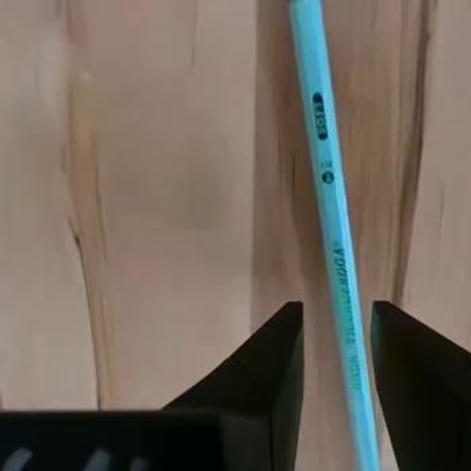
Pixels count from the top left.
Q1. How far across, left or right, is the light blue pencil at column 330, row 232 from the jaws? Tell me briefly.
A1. Looks like 3 mm to the left.

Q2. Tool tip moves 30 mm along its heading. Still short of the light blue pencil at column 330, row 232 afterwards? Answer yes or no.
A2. no

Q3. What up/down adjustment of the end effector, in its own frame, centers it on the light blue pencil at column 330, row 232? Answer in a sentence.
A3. Nudge it 18 mm up.

